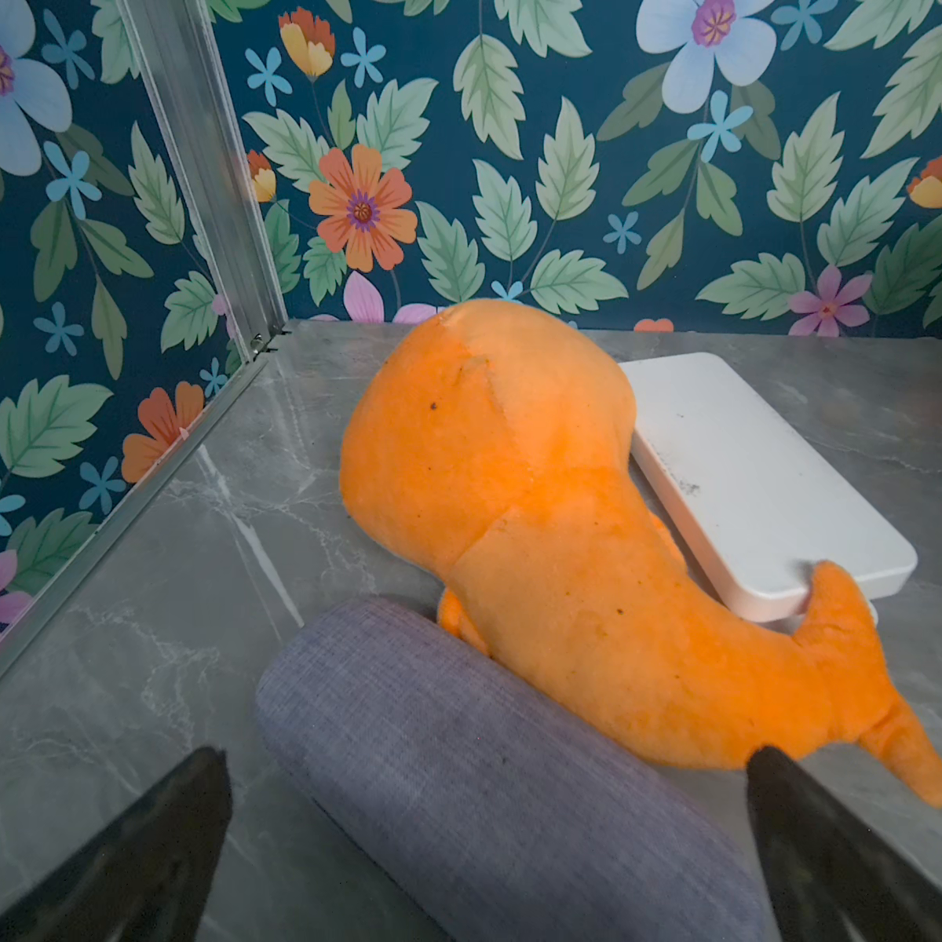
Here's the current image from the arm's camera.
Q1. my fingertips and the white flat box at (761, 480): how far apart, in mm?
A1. 158 mm

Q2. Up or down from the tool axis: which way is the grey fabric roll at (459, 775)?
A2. Down

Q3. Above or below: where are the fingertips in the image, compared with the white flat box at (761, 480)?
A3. Below

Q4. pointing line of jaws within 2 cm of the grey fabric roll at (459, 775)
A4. No

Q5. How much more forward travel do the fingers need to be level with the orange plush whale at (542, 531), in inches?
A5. 3.4 in

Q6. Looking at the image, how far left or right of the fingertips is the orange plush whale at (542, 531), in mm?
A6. 16 mm to the right

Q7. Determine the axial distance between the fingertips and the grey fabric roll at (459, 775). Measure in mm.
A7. 33 mm

